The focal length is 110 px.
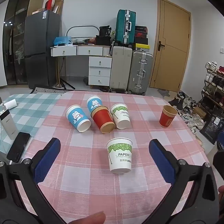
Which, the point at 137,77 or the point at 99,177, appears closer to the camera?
the point at 99,177

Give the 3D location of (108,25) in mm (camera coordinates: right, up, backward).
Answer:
(-38, 1819, -1672)

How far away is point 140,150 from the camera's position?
0.356m

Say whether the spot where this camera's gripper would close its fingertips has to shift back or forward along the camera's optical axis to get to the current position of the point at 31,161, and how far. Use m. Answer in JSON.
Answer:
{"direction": "back", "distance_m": 0.068}

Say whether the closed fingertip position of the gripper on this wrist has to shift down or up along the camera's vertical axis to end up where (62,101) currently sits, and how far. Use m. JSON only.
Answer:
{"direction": "up", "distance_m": 0.094}

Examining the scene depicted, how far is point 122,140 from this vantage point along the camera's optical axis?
0.294 m

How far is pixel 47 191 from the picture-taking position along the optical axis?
7.31 inches

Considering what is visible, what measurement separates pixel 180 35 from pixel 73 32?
106.88 inches

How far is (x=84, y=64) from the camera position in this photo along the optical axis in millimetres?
2178

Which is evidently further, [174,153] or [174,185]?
[174,153]

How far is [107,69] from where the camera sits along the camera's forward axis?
68.37 inches

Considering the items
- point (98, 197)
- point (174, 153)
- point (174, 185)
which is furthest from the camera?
point (174, 153)

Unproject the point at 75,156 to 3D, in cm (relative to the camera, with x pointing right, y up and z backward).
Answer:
(-11.5, -14.4, -30.8)

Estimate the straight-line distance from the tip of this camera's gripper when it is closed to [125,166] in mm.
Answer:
166

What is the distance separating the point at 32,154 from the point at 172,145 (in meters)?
0.542

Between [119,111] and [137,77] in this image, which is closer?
[119,111]

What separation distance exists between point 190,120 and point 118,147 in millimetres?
1505

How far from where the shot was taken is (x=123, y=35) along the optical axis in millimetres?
1430

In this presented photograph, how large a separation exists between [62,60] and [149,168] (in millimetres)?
2548

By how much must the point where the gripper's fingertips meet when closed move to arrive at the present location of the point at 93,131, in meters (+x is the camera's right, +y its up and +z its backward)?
(-0.066, -0.046, -0.281)

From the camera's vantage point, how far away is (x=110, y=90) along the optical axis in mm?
1959

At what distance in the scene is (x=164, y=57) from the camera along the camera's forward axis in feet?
7.224

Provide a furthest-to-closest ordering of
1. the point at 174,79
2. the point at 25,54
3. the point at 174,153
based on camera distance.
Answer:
the point at 174,79
the point at 25,54
the point at 174,153

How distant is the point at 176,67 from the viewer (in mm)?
2373

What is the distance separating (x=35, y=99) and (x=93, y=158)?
30.72 inches

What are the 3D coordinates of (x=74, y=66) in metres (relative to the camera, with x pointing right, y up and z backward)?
(-0.854, 1.049, -2.179)

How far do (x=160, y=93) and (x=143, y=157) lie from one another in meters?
2.354
